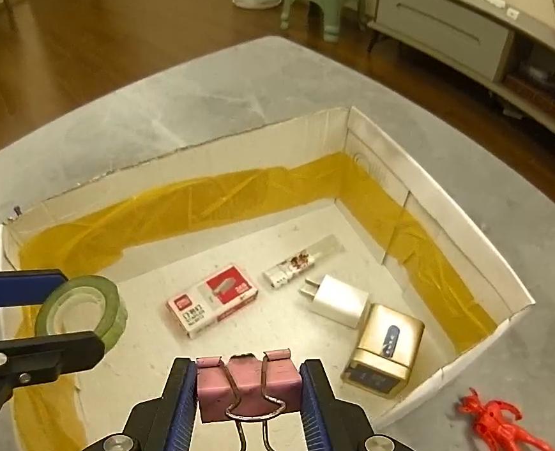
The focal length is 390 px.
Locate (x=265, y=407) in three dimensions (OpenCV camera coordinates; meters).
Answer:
(-0.003, 0.055, 0.109)

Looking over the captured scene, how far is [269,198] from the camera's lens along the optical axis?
372mm

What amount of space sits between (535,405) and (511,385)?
34 millimetres

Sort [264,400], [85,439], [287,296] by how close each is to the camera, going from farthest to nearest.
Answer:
1. [287,296]
2. [85,439]
3. [264,400]

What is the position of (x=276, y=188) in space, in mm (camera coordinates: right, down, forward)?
(0, -35, 367)

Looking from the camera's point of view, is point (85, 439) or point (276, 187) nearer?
point (85, 439)

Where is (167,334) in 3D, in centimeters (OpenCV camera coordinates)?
(-9.4, 9.3, 32.0)

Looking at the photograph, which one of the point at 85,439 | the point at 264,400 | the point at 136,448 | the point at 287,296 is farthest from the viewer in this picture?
the point at 287,296

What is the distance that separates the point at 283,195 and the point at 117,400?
239 mm

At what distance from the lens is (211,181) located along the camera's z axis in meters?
0.332

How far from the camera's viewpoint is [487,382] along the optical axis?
287mm

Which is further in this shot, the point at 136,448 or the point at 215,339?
the point at 215,339

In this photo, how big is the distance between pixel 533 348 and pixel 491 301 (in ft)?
0.443

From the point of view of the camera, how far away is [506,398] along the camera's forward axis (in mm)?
276

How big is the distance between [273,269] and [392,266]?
109 millimetres

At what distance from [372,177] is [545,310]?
9.13 inches

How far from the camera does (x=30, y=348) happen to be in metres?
0.122

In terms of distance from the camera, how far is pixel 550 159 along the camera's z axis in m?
1.448

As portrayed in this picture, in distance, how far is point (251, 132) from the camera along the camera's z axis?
317mm

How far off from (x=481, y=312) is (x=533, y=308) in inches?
5.73

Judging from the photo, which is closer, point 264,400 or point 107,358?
point 264,400

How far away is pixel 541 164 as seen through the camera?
1.416 meters

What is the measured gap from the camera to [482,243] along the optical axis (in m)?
0.241
